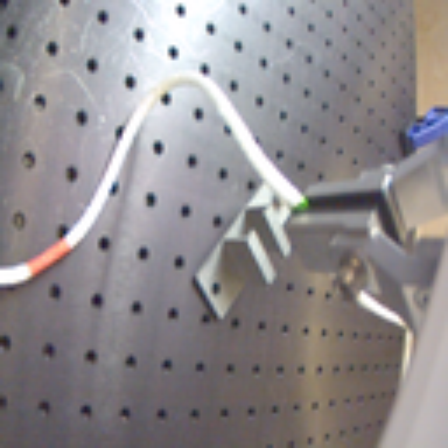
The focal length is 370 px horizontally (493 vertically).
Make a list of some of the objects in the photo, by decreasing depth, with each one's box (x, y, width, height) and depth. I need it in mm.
blue plastic object: [406, 108, 42, 42], 387 mm
gray metal bracket: [196, 186, 94, 132], 236 mm

